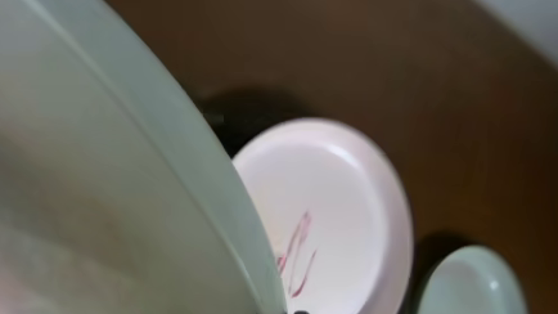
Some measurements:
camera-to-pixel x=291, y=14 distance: 378 millimeters
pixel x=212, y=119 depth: 312 millimeters
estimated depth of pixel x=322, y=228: 326 millimeters
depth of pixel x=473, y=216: 464 millimeters
